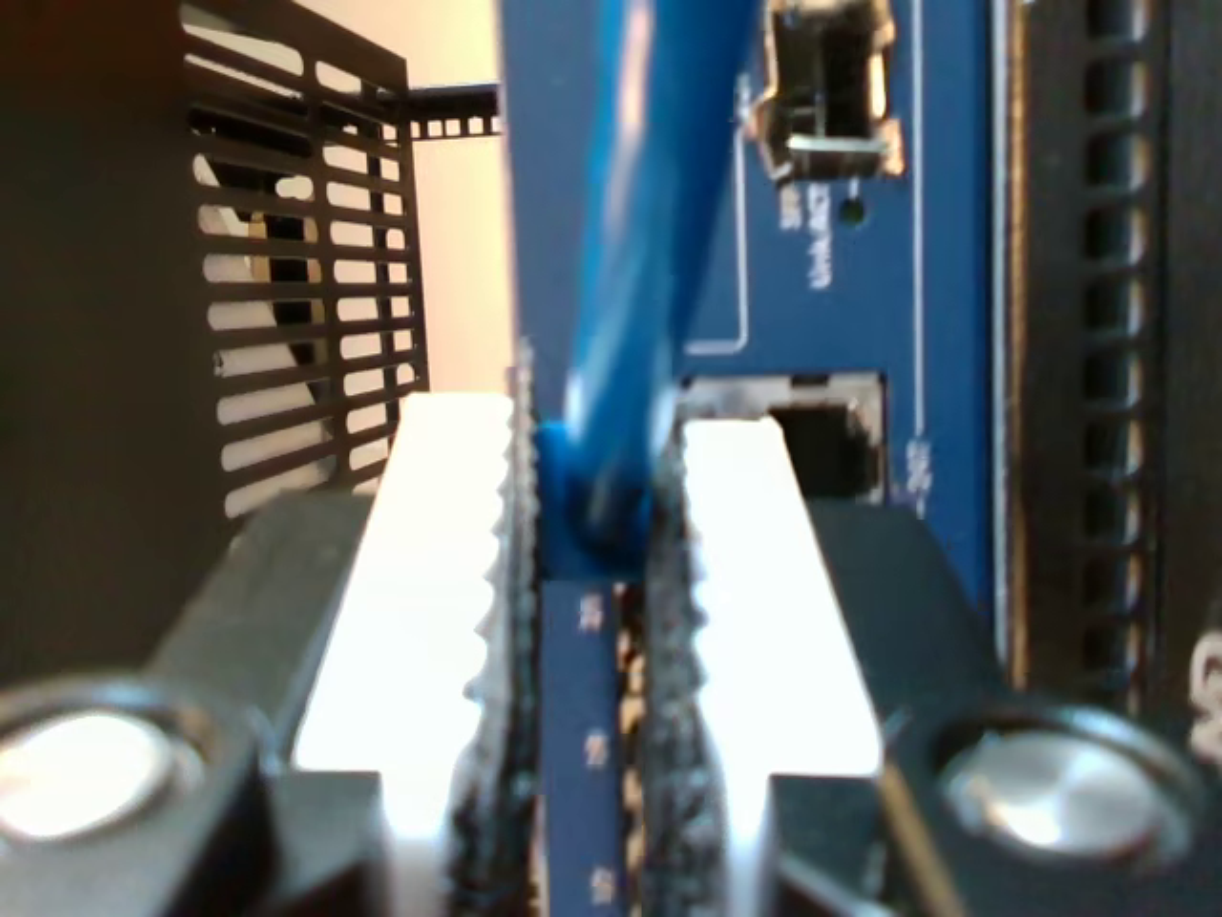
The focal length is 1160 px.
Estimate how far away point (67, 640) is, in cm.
29.1
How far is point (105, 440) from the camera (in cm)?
30.7
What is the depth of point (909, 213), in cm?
10.8
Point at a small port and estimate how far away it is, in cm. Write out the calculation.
Position in the image: (821, 125)
Edge pixels: (764, 92), (886, 84)
Apparent span = √((886 - 764)² + (92 - 84)²) = 122 px
Physical span ≈ 1.1 cm
Depth = focal length × physical span / apparent span = 1160 × 1.1 / 122 = 10.5 cm
